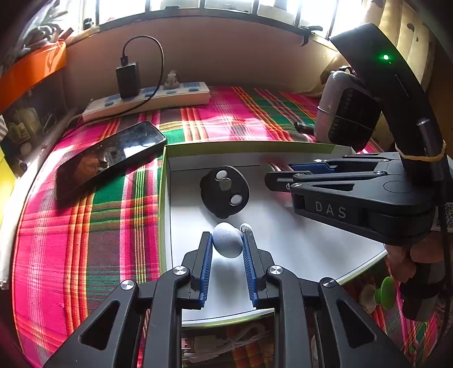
Prompt: If a grayscale depth render shows close things white and distant things black, which would be blacker, the black phone @ column 110, row 156 or the power strip @ column 162, row 97?
Response: the power strip

Prompt: If a sensor reports each object's distance from the lens in meters, which reading would be lower, the black phone @ column 110, row 156 or the power strip @ column 162, row 97?
Response: the black phone

Prompt: If a cursor that belongs on the black phone @ column 110, row 156 sat on the small white round-headed knob @ column 227, row 239 instead, which way would it be off, right or left?
Response: right

Prompt: Setting something down next to the small white round-headed knob @ column 227, row 239 but not between the black phone @ column 110, row 156 and the small white round-headed knob @ column 227, row 239, which side of the small white round-headed knob @ column 227, row 239 should it go, right or left?
Response: right

